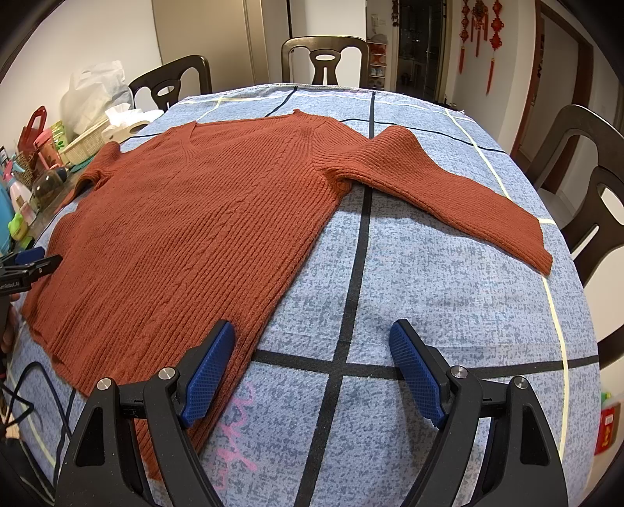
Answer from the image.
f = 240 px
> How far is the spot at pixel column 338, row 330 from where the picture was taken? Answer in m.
About 0.118 m
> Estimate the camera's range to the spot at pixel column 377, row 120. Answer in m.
About 0.294 m
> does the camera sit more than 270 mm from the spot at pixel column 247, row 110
Yes
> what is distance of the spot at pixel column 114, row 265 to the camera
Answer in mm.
About 145 mm
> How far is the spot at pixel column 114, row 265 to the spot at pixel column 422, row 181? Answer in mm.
About 262 mm
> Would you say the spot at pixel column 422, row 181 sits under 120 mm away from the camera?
No
